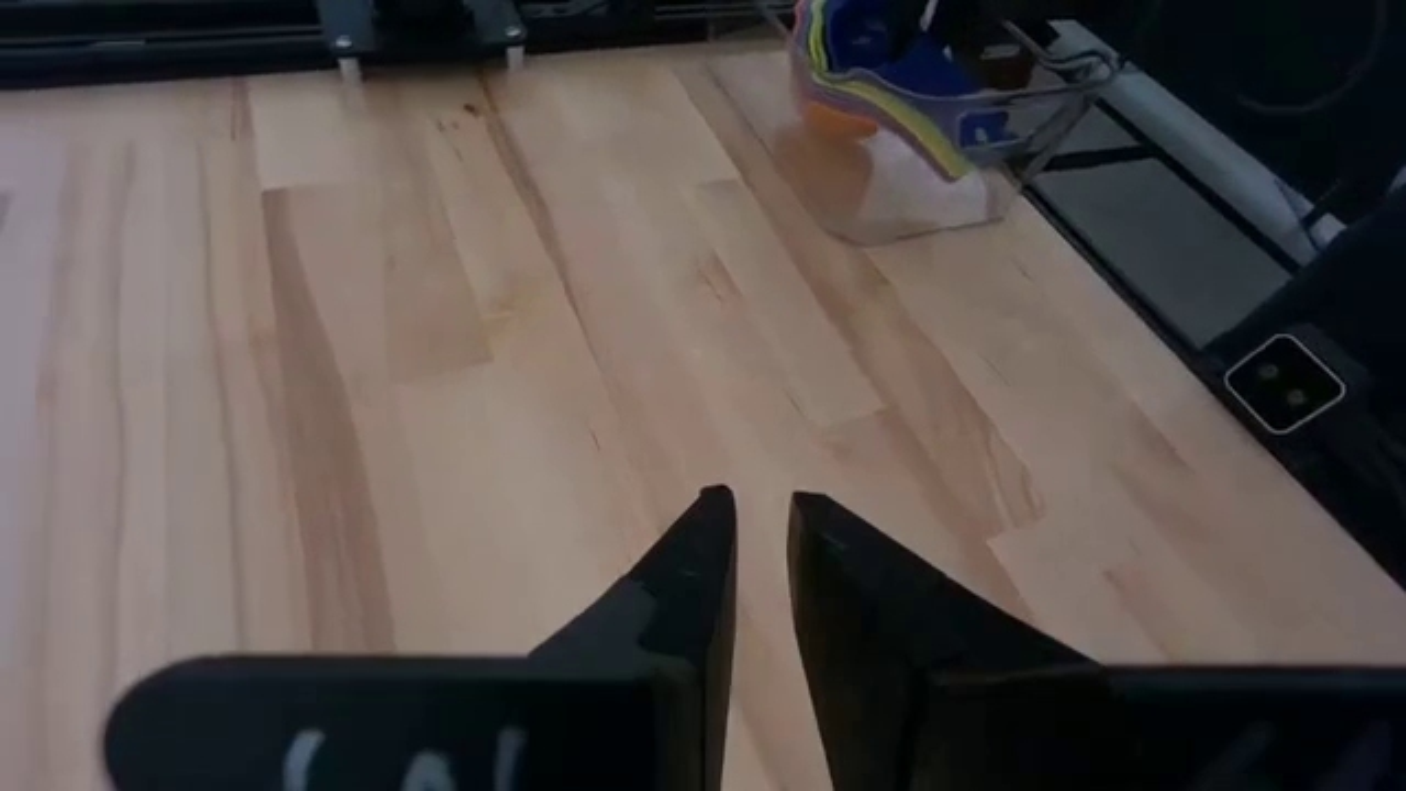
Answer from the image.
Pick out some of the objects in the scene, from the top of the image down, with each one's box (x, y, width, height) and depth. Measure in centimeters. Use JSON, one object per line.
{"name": "clear plastic container", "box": [707, 4, 409, 242], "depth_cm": 47.8}
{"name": "orange object", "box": [800, 99, 79, 42], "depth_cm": 50.4}

